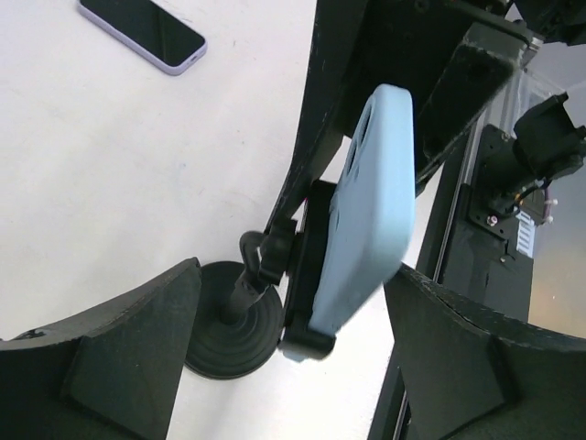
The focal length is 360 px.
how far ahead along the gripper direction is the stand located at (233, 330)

About 0.059 m, forward only.

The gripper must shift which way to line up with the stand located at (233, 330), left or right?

Easy: left.

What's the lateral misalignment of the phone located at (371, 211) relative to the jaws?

Approximately 0.024 m to the right.

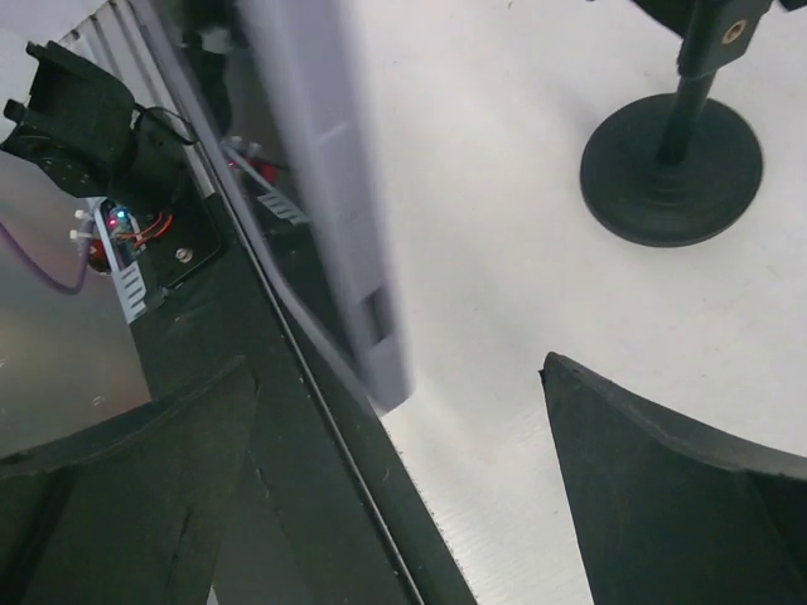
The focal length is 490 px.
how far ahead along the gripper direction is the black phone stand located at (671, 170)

About 0.195 m, forward only.

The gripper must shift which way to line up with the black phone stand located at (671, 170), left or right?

Easy: right.

